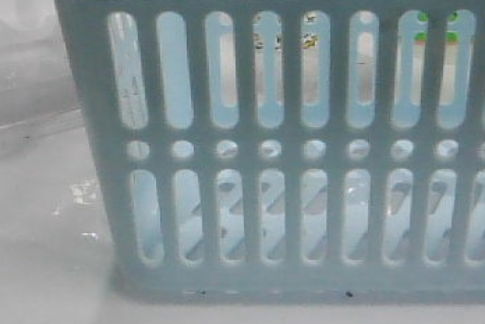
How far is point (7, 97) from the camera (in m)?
0.56
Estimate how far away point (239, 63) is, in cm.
27.8
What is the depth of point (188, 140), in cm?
29.2
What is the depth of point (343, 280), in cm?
32.8
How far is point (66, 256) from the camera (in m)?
0.38
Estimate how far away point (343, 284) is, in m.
0.33
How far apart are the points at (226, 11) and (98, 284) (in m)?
0.17
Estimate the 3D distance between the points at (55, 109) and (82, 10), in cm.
29.3
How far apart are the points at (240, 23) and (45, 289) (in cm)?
18.7
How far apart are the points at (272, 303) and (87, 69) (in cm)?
14.8
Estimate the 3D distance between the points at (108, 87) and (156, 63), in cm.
2.5
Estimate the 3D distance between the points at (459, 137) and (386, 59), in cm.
4.9
